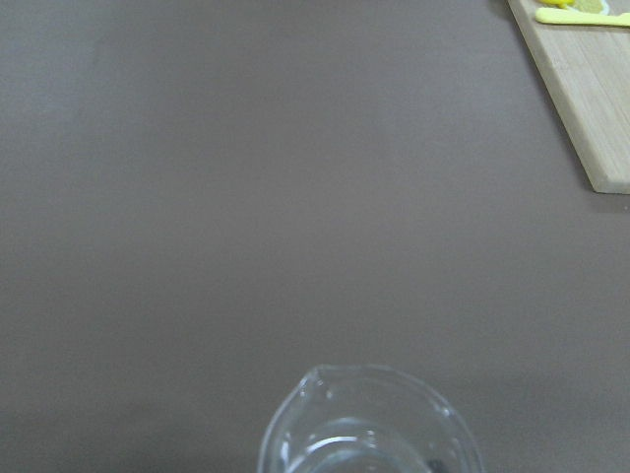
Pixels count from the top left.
> Where along the depth axis is pixel 254,344, counting from the camera? Report lengths in millimeters.
271
> Where along the depth axis is pixel 291,161, counting from the camera? Report lengths in millimeters.
355
> Where along the depth axis is pixel 484,216, counting from the camera? Report lengths in millimeters.
343
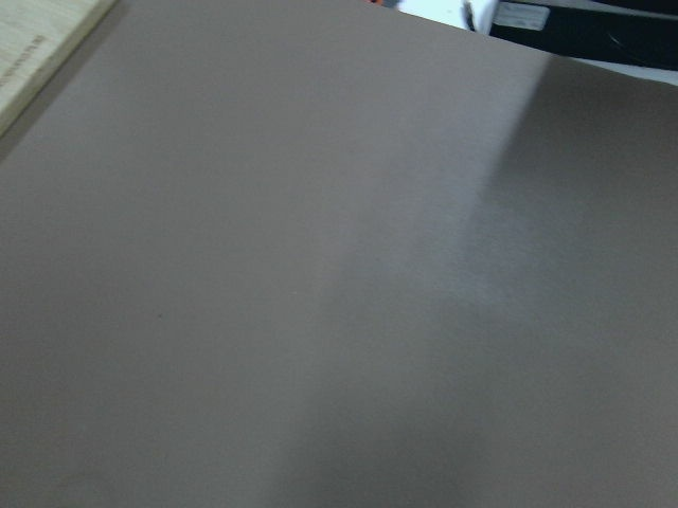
> Where along the depth axis is pixel 216,129, counting from the camera? Report lengths in millimeters.
438
> Where along the depth axis is pixel 581,360, counting from the camera? Report lengths in millimeters.
344
> Where along the depth axis is pixel 288,80, counting from the camera? Report lengths in millimeters.
449
